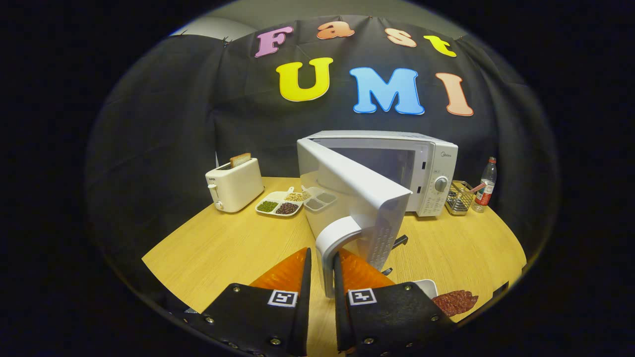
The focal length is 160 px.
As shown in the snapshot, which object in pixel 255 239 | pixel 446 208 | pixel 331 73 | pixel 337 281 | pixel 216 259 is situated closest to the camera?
pixel 337 281

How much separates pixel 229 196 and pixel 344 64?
0.867 meters

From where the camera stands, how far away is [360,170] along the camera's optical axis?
15.1 centimetres

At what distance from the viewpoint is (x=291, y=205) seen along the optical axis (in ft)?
1.798

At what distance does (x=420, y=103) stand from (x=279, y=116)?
2.357ft

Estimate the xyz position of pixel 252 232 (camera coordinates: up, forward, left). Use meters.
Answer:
(-0.153, 0.410, 0.197)

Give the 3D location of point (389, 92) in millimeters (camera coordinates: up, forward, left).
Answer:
(505, 609, -319)

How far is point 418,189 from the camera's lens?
39.4cm

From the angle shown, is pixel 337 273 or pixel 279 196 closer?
pixel 337 273

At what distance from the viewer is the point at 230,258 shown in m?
0.306

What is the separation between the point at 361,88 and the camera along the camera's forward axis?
638 millimetres

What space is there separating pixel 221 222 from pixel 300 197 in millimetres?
306

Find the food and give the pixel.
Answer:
(456, 301)

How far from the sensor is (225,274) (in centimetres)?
25.5

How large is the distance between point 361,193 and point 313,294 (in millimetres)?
245

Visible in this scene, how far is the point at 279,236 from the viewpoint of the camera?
1.297 feet

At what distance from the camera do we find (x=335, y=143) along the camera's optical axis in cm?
38.2

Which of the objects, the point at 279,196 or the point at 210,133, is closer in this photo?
the point at 279,196

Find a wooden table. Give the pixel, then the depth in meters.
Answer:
(223,248), 0.336 meters

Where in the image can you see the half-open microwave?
(426, 163)
